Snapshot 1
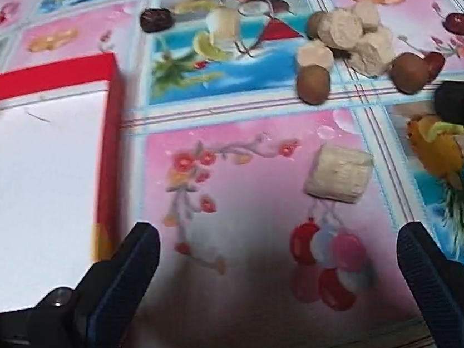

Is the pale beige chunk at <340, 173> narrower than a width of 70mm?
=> Yes
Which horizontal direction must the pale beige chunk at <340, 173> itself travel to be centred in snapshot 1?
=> Left
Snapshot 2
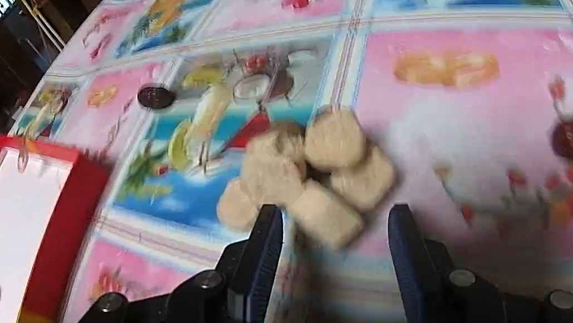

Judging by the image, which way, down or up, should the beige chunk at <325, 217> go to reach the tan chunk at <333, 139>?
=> Up
